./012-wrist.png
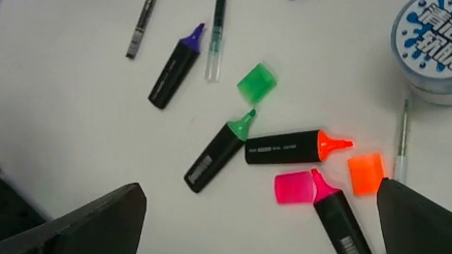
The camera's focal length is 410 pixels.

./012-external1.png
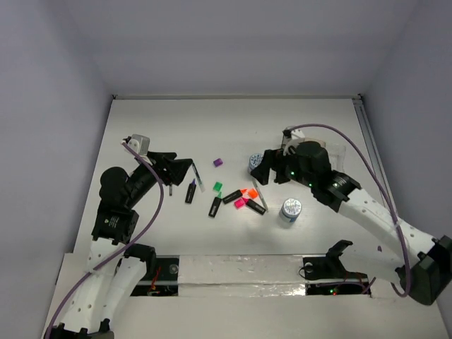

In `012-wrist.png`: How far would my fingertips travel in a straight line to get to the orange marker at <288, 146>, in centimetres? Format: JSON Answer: {"estimate_cm": 20.0}
